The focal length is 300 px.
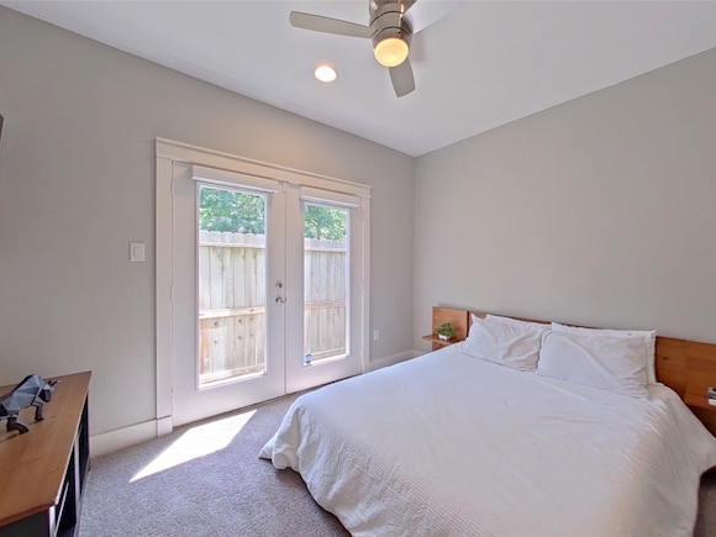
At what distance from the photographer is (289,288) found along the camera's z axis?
2808mm

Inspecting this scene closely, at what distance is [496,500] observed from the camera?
1.02 m

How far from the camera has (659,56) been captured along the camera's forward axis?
202cm

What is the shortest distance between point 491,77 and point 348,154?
1.48 m

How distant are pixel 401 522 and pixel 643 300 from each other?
230 cm

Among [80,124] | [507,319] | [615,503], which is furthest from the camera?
[507,319]

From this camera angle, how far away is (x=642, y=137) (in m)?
2.22

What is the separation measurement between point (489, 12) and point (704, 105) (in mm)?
1584

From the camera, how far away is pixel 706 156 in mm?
1979

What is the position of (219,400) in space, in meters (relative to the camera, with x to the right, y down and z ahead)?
(-1.13, 1.07, 2.44)

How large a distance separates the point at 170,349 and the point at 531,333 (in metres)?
2.81

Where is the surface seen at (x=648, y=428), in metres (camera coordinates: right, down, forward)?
(1.40, 0.78, 1.48)

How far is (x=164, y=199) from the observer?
2162 millimetres

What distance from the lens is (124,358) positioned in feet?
6.65

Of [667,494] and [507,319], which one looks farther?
[507,319]

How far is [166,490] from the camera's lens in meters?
1.67

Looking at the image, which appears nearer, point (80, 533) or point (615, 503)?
point (615, 503)

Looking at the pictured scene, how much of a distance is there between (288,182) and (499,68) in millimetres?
1856

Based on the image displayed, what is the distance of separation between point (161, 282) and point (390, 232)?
2.40 meters

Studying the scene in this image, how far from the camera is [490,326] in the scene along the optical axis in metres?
2.69

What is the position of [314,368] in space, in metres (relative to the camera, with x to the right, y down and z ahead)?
(-0.44, 1.00, 3.00)

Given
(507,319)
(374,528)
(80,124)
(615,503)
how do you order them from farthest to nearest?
(507,319)
(80,124)
(374,528)
(615,503)

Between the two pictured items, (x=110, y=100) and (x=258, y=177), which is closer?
(x=110, y=100)
